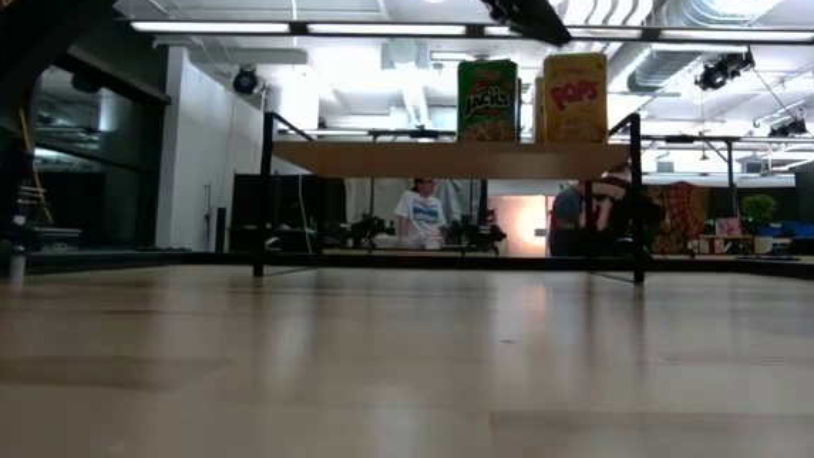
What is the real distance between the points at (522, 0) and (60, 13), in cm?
43.0
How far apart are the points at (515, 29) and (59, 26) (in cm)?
46.8
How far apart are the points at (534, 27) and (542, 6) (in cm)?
2.4
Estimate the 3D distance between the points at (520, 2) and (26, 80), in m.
0.473
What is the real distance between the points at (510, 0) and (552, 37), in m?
0.087
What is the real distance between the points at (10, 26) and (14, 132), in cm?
9.4
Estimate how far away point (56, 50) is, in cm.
41.9
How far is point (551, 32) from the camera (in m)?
0.533
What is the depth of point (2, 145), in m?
0.415
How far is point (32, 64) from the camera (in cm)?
40.5
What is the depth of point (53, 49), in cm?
41.5
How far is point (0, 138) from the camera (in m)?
0.409
